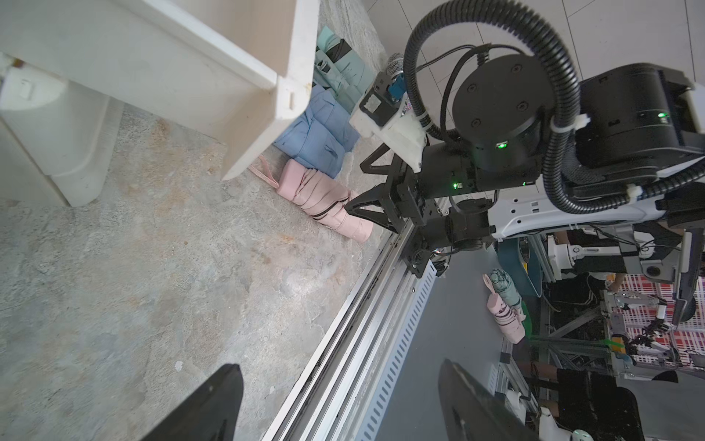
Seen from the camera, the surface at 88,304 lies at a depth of 22 cm.
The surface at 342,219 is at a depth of 38 cm.
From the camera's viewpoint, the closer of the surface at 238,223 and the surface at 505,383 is the surface at 238,223.
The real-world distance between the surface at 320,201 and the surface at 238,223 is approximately 11 cm.
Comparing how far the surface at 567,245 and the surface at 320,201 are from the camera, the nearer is the surface at 320,201.
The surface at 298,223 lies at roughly 37 cm from the camera.
